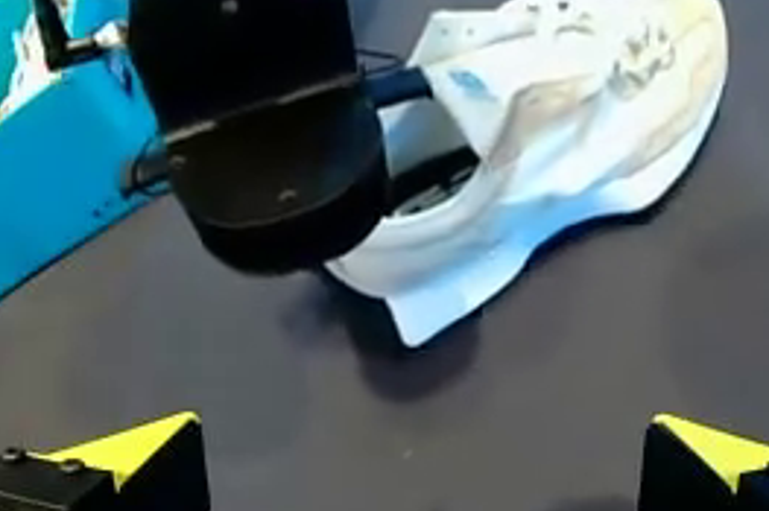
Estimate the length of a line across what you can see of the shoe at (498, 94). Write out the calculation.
Actual span ≈ 12.8 cm
Edges: (448, 12), (576, 222)
Span in the image = √((576 − 448)² + (222 − 12)²) = 246 px
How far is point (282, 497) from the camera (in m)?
0.30
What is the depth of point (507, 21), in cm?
29.9
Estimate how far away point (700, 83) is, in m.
0.33
